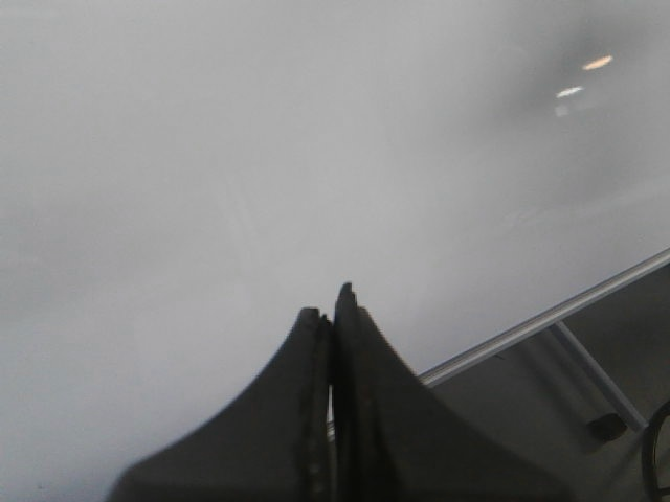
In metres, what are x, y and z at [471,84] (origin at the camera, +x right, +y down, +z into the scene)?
(0.090, -0.096, 0.343)

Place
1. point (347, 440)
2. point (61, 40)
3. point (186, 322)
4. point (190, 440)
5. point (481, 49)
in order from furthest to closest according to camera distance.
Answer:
point (481, 49)
point (186, 322)
point (61, 40)
point (347, 440)
point (190, 440)

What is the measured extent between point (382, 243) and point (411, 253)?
28mm

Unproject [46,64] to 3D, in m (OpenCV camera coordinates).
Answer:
(-0.130, -0.074, 0.233)

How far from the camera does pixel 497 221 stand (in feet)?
1.30

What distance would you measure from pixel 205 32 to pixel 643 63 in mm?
350

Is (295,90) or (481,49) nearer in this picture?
(295,90)

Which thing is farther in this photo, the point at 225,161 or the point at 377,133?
the point at 377,133

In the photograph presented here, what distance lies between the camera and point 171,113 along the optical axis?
264 millimetres

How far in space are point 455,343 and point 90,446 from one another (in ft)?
0.91

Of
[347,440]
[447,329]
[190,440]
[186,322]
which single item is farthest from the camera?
[447,329]

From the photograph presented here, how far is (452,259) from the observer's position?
1.277 ft

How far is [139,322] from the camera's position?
292 mm

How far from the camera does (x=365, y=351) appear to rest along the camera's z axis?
9.8 cm

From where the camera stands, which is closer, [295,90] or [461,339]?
[295,90]

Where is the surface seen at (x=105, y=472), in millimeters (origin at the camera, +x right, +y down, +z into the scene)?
(-139, 147, 312)

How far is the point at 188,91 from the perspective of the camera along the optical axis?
26.4 cm

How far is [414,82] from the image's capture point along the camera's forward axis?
0.32 metres

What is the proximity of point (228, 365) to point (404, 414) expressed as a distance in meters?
0.27

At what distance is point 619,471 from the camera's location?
1.05 m

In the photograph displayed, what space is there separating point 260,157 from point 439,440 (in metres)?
0.24

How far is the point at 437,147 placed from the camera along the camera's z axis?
1.138 ft

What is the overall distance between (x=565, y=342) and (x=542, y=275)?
869 mm
